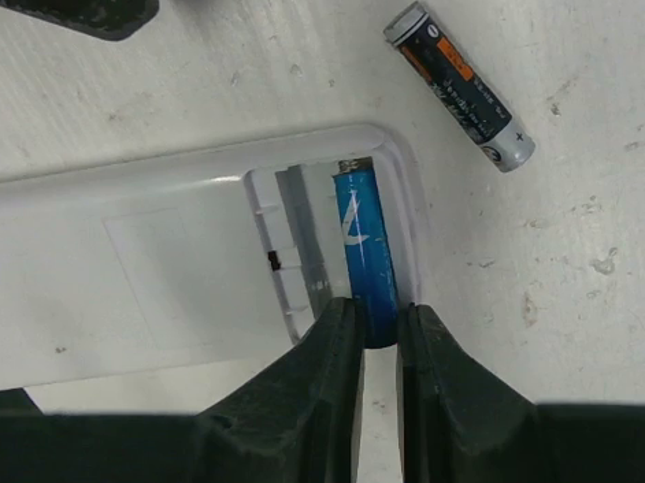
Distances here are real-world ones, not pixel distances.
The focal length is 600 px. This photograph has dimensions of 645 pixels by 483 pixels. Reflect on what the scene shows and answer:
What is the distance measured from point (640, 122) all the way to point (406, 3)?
0.06 meters

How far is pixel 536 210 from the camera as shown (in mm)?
143

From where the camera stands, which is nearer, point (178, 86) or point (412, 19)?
point (412, 19)

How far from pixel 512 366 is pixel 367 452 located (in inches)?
2.22

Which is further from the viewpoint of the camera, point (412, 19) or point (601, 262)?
point (601, 262)

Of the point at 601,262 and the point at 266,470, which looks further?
the point at 601,262

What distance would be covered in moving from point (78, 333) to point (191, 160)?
0.05 metres

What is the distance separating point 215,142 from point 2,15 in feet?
0.17

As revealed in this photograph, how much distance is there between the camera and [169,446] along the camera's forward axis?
0.03m

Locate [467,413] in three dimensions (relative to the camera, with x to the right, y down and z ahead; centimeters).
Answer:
(1.9, 2.3, 7.7)

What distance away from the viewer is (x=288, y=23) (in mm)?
132

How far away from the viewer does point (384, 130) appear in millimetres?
139

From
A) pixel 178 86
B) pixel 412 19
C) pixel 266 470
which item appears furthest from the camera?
pixel 178 86

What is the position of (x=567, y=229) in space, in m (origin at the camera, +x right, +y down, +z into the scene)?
(0.062, -0.003, 0.144)

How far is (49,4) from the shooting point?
3.83 inches

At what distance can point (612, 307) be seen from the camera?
6.02 inches

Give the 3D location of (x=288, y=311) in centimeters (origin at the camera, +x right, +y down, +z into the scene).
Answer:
(-0.8, 1.7, 14.9)

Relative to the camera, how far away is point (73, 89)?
147 mm

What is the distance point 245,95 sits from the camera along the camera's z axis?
141mm

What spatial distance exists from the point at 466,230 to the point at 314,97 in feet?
0.16

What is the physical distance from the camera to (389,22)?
0.420 ft

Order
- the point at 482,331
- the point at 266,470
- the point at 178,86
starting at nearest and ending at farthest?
the point at 266,470
the point at 178,86
the point at 482,331
